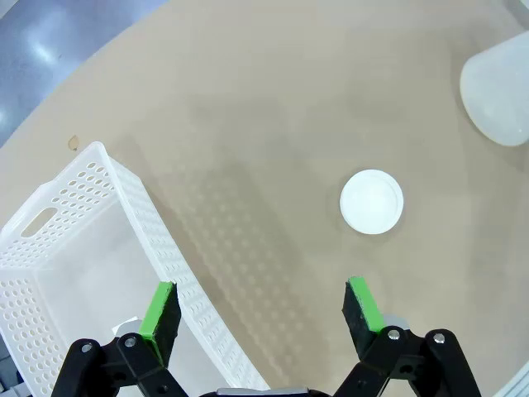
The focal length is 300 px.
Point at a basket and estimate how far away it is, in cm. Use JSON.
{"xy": [83, 214], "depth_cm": 25.3}
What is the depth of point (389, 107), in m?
0.26
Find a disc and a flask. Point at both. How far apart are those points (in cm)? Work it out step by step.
Disc: pixel (371, 200), depth ~ 23.9 cm
Flask: pixel (499, 91), depth ~ 19.5 cm
Gap in the image plane ~ 15.6 cm
Depth gap = 23.9 - 19.5 = 4.4 cm
Total distance = sqrt(gap in the image plane**2 + depth gap**2) = sqrt(15.6**2 + 4.4**2) = 16.2 cm
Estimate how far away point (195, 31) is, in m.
0.29
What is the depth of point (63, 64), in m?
1.38
